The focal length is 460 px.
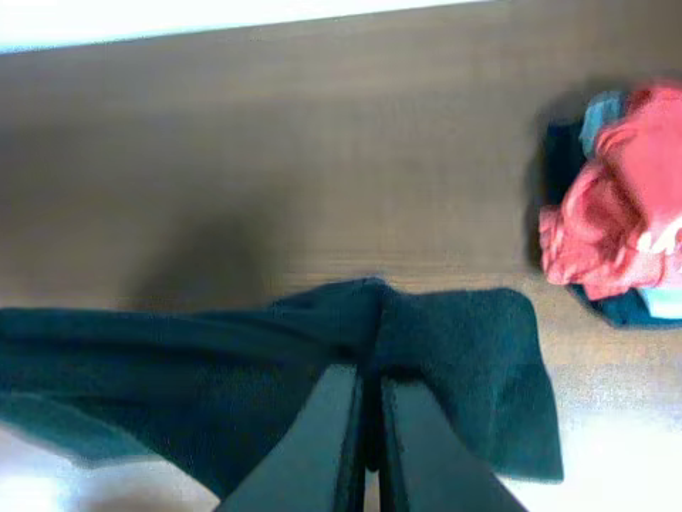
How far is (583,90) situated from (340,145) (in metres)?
0.331

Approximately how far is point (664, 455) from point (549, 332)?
165 mm

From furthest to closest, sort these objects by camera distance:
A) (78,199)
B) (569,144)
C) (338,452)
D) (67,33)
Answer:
1. (67,33)
2. (78,199)
3. (569,144)
4. (338,452)

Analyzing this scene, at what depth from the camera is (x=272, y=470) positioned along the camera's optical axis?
0.055 metres

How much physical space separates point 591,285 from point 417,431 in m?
0.479

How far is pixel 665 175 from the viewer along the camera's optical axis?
0.410 metres

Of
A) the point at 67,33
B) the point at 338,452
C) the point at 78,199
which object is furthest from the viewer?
the point at 67,33

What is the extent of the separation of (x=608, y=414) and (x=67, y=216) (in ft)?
2.454

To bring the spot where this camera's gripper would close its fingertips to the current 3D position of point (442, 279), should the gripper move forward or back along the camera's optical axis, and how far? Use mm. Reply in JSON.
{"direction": "forward", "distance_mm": 459}

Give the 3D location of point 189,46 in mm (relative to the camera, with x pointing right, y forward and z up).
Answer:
(-236, 734, 329)

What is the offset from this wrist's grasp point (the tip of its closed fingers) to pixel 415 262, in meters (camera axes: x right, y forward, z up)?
(0.087, 0.472, 0.027)

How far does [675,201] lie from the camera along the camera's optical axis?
0.396 meters

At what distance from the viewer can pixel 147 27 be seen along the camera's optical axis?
2.404 ft

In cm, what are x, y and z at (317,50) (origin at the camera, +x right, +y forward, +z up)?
(-3.4, 68.6, 30.5)

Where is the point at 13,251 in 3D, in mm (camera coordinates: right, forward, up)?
(-468, 687, 7)

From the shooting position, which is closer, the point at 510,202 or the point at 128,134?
the point at 510,202

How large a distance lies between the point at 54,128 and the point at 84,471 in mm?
504

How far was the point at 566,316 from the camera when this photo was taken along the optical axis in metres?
0.513

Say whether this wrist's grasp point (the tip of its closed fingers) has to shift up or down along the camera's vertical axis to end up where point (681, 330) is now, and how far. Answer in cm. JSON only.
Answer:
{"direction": "down", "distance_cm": 4.8}

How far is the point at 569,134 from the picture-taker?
54.3cm

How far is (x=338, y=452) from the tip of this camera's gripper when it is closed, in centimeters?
3.7

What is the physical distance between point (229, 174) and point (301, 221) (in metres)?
0.132

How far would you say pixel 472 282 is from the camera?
546mm

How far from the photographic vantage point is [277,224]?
0.618 metres

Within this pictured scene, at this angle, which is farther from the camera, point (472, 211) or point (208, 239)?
point (208, 239)

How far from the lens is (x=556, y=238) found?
1.637ft

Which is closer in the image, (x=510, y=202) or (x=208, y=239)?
(x=510, y=202)
